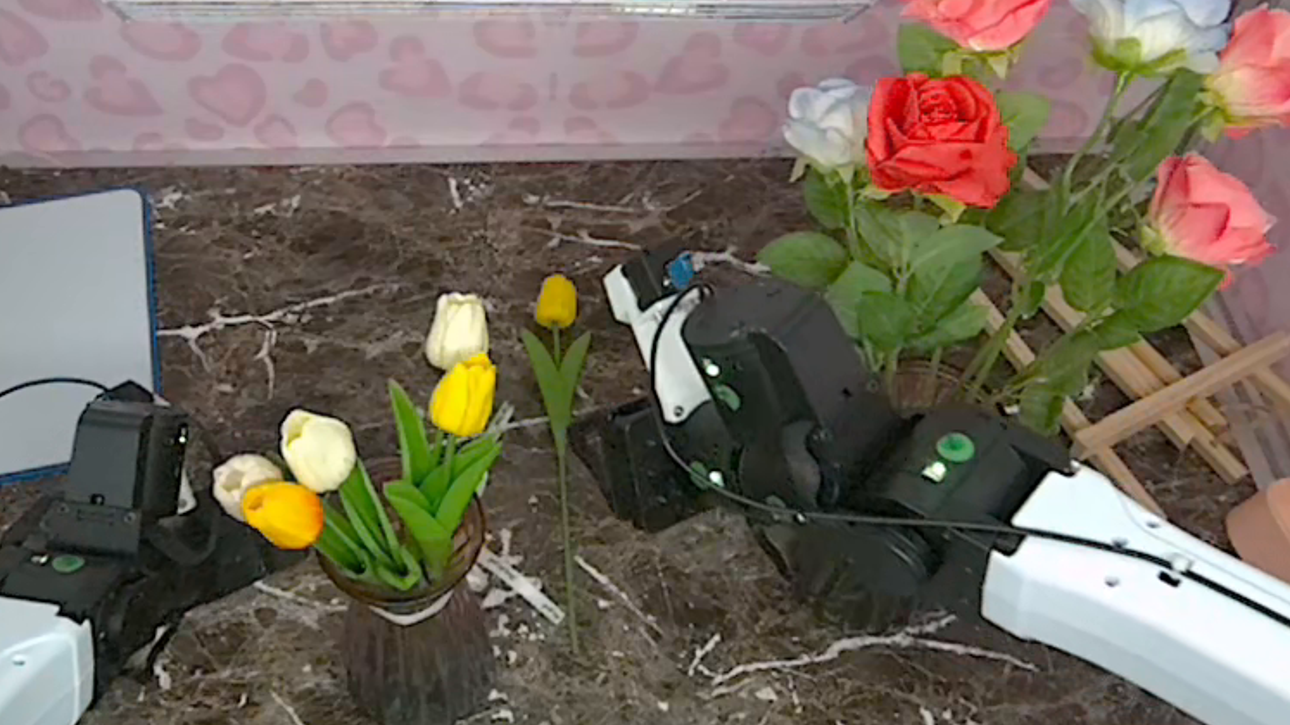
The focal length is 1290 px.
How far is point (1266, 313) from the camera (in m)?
1.14
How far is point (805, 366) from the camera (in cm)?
56.9
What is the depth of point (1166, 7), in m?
0.70
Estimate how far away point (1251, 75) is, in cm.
69.9
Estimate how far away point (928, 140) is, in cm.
67.4
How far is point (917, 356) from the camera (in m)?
0.79
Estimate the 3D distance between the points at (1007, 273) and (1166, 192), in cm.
9.4
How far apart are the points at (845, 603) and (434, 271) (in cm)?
44.5
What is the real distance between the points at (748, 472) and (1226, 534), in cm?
53.5
